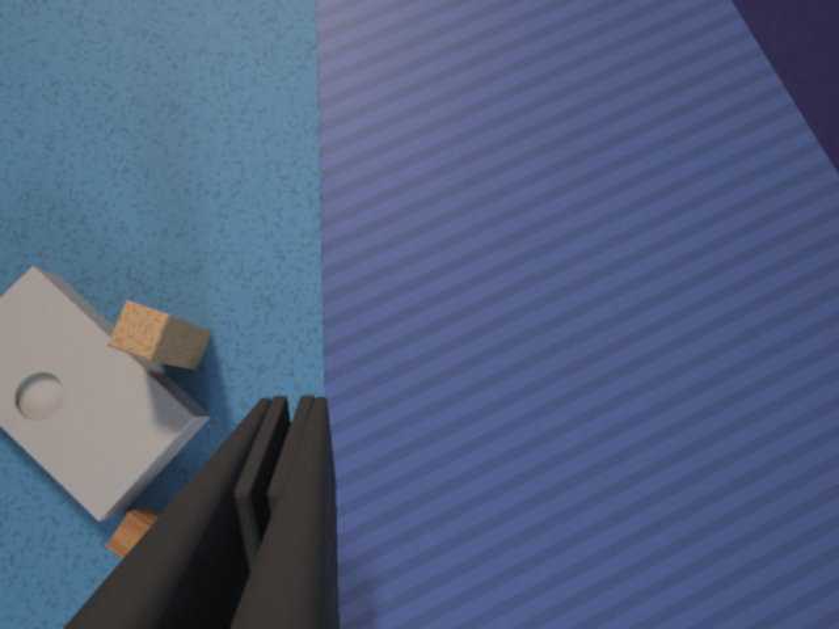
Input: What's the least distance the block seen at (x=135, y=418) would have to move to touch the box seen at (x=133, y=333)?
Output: 0.004 metres.
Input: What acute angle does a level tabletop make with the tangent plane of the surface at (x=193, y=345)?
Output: 90°.
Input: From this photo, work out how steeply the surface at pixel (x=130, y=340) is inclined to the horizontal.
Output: 0°.
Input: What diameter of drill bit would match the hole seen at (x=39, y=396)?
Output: 0.021 metres.
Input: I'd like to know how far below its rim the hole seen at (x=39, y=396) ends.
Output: 0.003 metres.
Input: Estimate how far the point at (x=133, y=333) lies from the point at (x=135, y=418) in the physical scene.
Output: 0.047 metres.
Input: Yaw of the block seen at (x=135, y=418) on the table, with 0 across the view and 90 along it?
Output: 41°.
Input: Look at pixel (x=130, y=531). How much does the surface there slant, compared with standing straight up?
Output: 90°.
